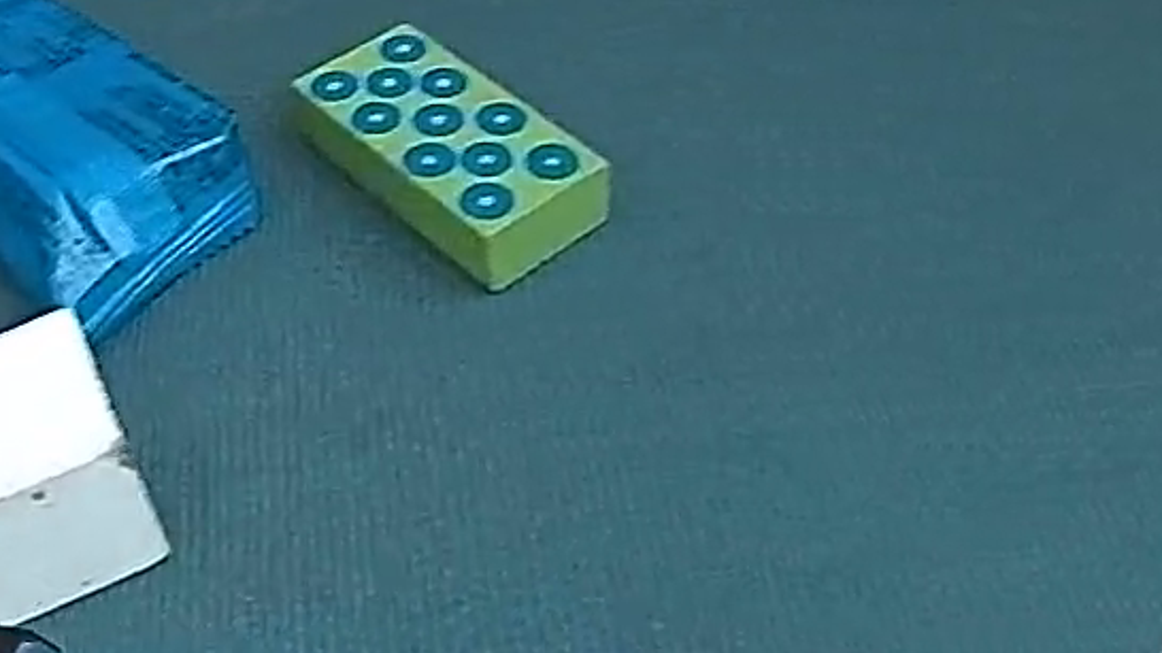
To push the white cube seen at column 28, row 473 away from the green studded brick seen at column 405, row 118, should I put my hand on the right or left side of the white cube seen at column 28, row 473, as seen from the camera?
right

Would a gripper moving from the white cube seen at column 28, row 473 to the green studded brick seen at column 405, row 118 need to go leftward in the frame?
no

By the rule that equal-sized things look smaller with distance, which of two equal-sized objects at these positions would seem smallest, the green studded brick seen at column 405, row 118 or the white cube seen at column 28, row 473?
the green studded brick

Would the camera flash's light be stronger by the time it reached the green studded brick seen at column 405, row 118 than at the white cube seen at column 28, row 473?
no

